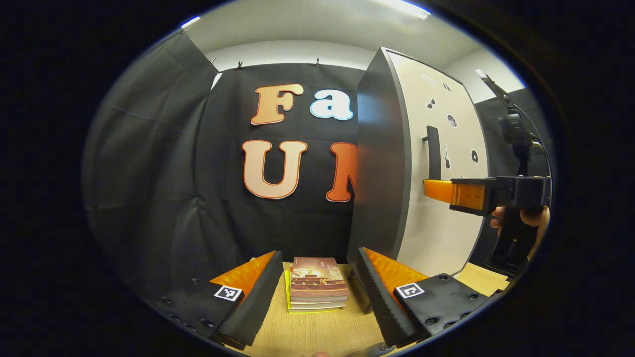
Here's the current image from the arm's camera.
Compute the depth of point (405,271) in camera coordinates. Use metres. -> 0.086 metres
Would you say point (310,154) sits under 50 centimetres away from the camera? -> no
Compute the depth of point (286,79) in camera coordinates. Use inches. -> 29.7 inches
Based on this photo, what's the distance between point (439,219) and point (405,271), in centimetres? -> 26.9 centimetres
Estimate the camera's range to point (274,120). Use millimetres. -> 736 millimetres
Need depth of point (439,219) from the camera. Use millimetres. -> 261 millimetres
